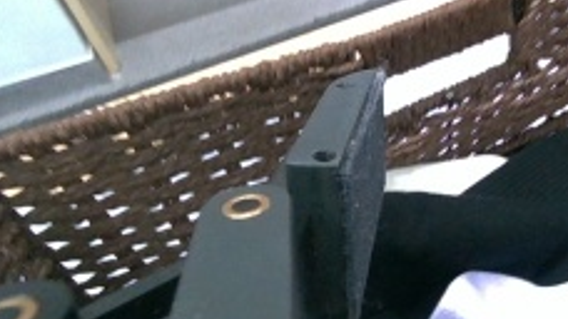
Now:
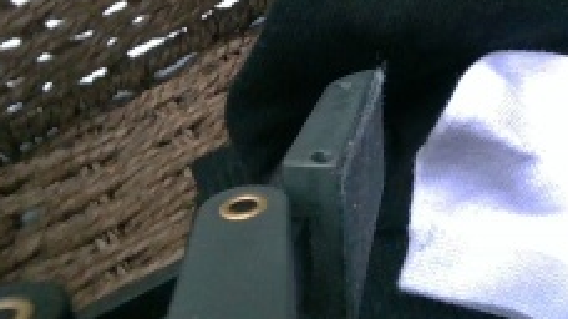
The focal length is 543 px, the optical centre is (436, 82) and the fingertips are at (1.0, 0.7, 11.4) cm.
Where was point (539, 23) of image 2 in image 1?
[495, 255]
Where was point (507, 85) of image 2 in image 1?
[477, 292]
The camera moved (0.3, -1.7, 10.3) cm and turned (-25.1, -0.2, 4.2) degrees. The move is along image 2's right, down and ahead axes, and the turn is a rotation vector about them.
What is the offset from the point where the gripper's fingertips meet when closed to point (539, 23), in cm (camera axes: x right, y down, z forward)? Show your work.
In image 1: (495, 255)
Lens distortion: small
Without the rotation = (495, 255) rotated by (25.1, 0.2, -4.2) degrees = (498, 7)
Parallax in x = 498 - 539 = -41 px
Pixels from centre = 498 - 436 = 62 px
Depth = (focal length · move right - pixels from centre · move ahead) / parallax = (543 · 0.3 - 62 · 10.3) / (-41) = (162.9 - 638.6) / (-41) = -475.7 / (-41) = 11.6 cm
Right of the camera = (x - centre x) · depth / focal length = (539 - 436) · 11.6 / 543 = 2.2 cm
Down from the camera = (y - centre y) · depth / focal length = (23 - 82) · 11.6 / 543 = -1.3 cm
From the fingertips = (right, down, depth) - fingertips = (2.2, -1.3, 11.6) - (1.0, 0.7, 11.4) = (1.2, -2.0, 0.2) cm
Between the fingers? no
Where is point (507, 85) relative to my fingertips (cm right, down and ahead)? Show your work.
In image 1: (477, 292)
Lens distortion: too large to triangulate
Estimated depth ≈ 12.6 cm
Right of the camera = (x - centre x) · depth / focal length = (507 - 436) · 12.6 / 543 = 1.6 cm
Down from the camera = (y - centre y) · depth / focal length = (85 - 82) · 12.6 / 543 = 0.1 cm
From the fingertips = (right, down, depth) - fingertips = (1.6, 0.1, 12.6) - (1.0, 0.7, 11.4) = (0.6, -0.6, 1.2) cm
Between the fingers? maybe
